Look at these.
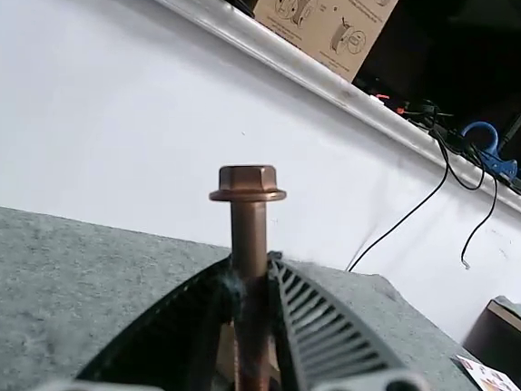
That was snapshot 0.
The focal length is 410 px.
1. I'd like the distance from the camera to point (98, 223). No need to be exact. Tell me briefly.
Around 18 inches.
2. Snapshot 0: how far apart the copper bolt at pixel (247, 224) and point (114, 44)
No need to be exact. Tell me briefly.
They're about 13 inches apart.
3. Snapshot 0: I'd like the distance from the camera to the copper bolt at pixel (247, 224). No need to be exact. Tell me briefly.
That's 4 inches.
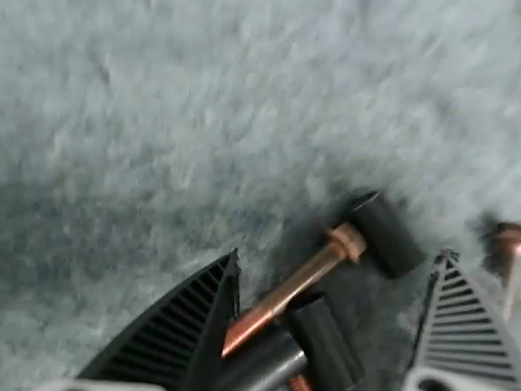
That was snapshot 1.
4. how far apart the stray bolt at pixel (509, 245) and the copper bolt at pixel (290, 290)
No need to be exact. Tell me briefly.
4 inches or so.
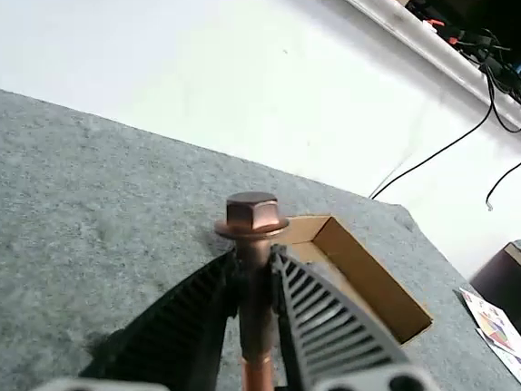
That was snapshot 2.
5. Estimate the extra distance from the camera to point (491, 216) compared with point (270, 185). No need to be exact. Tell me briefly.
Looks like 22 inches.
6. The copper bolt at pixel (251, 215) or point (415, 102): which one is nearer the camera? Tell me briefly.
The copper bolt at pixel (251, 215), it seems.
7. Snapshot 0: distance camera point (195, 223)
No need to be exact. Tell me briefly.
Around 20 inches.
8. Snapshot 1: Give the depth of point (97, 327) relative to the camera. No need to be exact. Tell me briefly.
Maybe 6 inches.
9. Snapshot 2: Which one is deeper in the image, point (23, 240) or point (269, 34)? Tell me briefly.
Point (269, 34) is further away.
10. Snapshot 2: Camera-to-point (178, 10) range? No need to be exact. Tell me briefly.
17 inches.
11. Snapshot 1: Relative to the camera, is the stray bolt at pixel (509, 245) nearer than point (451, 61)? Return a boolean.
True
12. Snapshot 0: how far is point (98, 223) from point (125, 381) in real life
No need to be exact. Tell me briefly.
Close to 16 inches.
